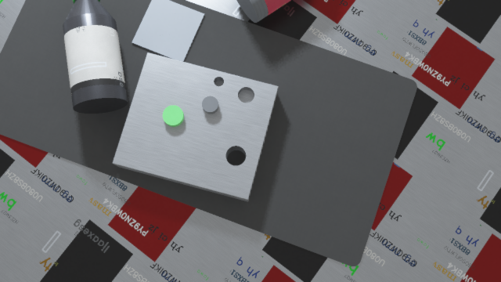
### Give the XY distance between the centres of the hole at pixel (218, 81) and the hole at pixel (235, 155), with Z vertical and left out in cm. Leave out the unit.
8.6

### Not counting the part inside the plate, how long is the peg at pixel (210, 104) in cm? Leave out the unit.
0.9

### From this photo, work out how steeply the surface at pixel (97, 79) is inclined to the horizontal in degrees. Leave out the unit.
14

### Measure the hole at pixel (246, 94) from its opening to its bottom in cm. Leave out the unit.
1.1

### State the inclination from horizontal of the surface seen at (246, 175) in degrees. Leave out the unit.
0

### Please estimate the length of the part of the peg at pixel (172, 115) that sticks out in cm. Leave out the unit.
0.8

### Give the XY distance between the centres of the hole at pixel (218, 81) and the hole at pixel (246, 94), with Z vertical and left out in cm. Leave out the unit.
3.4

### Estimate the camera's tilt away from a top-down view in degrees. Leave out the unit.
11

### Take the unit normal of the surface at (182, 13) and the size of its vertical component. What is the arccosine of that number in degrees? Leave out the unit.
0

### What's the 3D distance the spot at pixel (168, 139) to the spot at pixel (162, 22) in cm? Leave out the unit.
15.0

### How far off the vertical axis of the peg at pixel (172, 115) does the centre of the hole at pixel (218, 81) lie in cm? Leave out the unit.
6.4

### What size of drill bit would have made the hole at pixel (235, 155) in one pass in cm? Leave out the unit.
2.2

